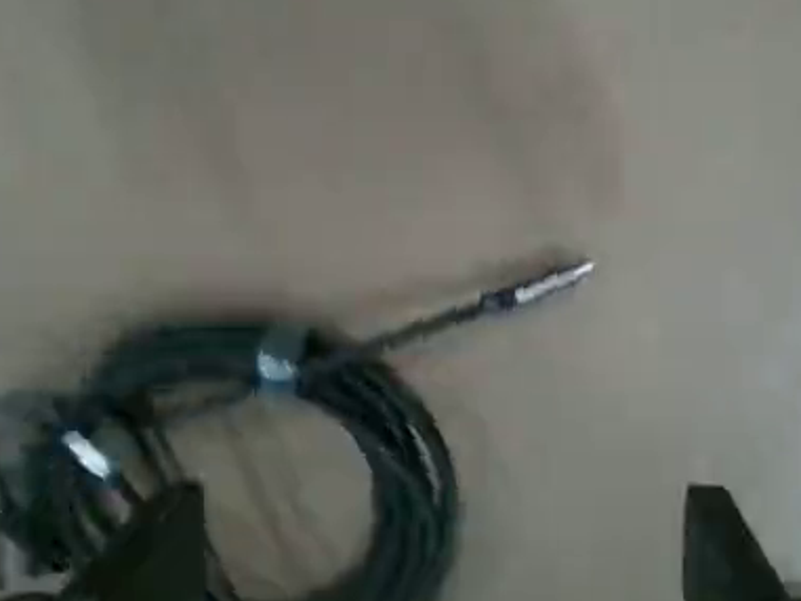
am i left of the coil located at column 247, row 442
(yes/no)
No
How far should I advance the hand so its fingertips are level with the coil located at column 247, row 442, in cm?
Looks like 11.3cm.
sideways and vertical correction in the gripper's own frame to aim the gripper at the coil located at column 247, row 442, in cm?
The gripper should go 7.7cm left and 3.5cm down.
